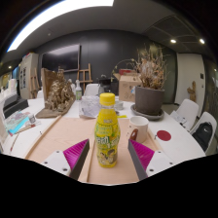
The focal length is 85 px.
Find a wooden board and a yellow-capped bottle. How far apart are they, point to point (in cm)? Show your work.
Wooden board: pixel (58, 133), depth ≈ 37.1 cm
Yellow-capped bottle: pixel (107, 131), depth ≈ 17.2 cm
Difference in the image plane ≈ 27.0 cm
Depth difference = 37.1 - 17.2 = 19.9 cm
Distance = sqrt(difference in the image plane^2 + depth difference^2) = sqrt(27.0^2 + 19.9^2) = 33.5 cm
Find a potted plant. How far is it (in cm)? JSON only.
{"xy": [150, 86], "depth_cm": 51.9}
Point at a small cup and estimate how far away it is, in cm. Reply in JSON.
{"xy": [139, 126], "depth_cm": 30.3}
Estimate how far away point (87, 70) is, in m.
2.25
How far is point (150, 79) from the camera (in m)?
0.51
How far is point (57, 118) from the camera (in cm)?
49.0
